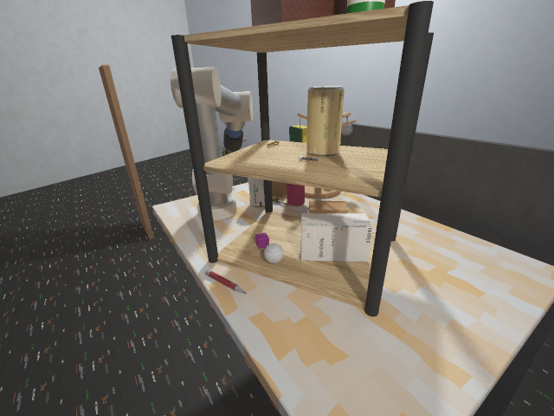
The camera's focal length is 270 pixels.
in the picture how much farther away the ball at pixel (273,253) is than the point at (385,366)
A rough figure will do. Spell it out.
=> one hundred seventy-one millimetres
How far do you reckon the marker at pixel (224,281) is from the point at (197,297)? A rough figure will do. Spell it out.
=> nine hundred ninety-two millimetres
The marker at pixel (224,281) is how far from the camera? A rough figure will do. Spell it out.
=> five hundred three millimetres
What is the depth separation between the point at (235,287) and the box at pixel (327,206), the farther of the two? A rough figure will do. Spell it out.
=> two hundred fifty-eight millimetres
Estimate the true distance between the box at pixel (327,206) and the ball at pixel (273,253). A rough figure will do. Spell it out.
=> two hundred seventy-eight millimetres
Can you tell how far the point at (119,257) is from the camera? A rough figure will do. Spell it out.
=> one thousand seven hundred twenty-eight millimetres
